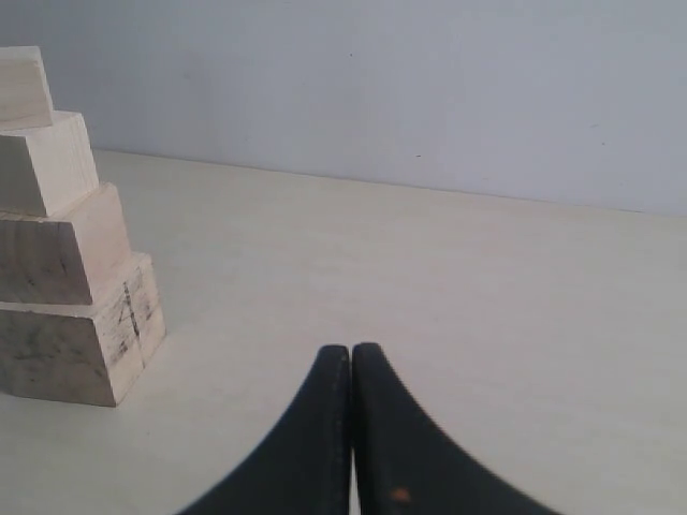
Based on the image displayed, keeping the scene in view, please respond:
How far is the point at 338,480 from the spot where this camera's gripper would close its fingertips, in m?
0.050

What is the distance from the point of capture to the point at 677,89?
0.565 meters

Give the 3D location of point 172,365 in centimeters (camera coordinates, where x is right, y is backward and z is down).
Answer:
(-12.8, -40.2, 9.7)

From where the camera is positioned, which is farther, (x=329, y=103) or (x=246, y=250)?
(x=329, y=103)

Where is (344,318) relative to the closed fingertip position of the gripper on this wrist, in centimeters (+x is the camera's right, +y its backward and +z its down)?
(0.0, -33.3, 3.6)

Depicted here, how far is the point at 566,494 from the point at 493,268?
0.801 feet

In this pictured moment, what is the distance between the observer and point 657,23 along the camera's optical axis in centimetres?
54.1

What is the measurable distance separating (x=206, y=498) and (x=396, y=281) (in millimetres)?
443

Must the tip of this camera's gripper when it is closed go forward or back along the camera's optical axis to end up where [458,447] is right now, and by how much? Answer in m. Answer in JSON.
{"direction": "back", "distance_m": 0.045}

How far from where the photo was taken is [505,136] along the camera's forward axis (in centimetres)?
63.8

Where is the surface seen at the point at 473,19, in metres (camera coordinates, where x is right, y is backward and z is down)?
(0.145, -0.585, -0.238)

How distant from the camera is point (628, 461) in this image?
330mm

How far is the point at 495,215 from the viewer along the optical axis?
2.055ft

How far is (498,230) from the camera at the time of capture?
0.595m

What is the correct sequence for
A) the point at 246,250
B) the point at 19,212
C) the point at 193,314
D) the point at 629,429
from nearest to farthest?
1. the point at 19,212
2. the point at 629,429
3. the point at 193,314
4. the point at 246,250

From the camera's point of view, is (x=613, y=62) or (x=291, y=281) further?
(x=613, y=62)

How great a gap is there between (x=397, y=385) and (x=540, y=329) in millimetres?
381

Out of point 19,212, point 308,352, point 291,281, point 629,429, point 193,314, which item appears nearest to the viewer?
point 19,212

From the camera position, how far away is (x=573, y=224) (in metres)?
0.607

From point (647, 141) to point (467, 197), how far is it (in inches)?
8.08

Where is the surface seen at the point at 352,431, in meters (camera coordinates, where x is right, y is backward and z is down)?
(0.002, -0.103, 0.038)

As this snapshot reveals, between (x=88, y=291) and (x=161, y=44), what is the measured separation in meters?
0.473

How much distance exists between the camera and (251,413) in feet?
1.185

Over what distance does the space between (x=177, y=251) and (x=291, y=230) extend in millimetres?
123

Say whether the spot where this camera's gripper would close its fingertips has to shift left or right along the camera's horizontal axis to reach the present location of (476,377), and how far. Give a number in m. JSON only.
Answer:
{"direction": "right", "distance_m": 0.098}

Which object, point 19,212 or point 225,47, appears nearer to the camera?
point 19,212

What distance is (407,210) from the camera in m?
0.636
